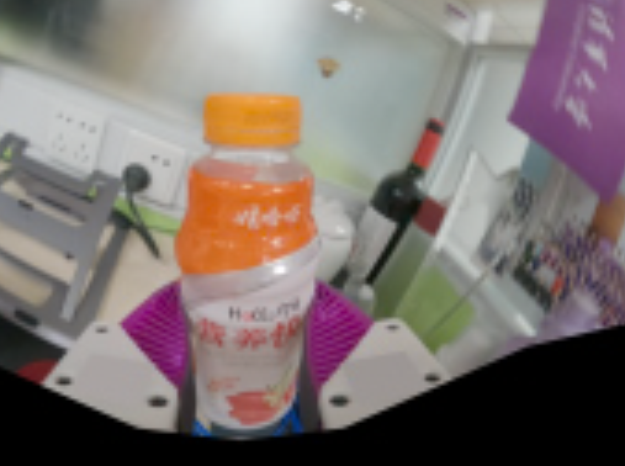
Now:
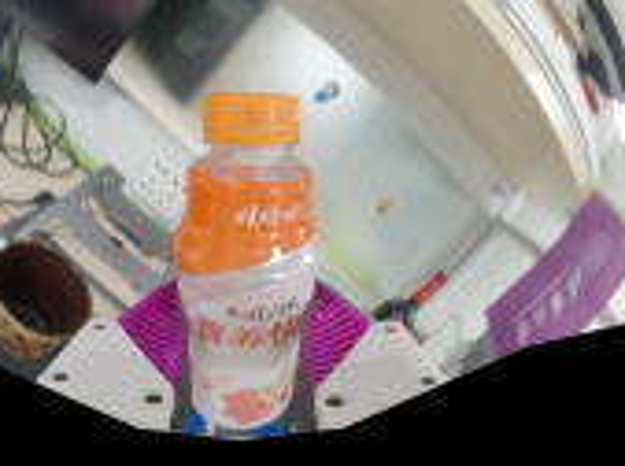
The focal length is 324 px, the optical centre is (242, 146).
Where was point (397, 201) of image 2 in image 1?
[341, 57]
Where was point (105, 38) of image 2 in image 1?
out of view
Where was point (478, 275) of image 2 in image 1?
[478, 113]
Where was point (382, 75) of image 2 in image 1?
out of view
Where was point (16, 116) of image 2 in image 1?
out of view
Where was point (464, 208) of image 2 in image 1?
[425, 45]
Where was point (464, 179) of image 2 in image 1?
[408, 8]
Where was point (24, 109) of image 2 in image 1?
out of view
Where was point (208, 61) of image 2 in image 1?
out of view
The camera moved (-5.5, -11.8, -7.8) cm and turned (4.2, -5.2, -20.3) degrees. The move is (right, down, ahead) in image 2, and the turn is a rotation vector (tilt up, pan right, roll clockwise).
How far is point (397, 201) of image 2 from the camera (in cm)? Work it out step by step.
Same point in image 1: (341, 57)
Lens distortion: too large to triangulate
Estimated depth ≈ 46.9 cm
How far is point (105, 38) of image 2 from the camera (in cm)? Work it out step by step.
Same point in image 1: out of view, so can't triangulate
Estimated depth ≈ 41.6 cm
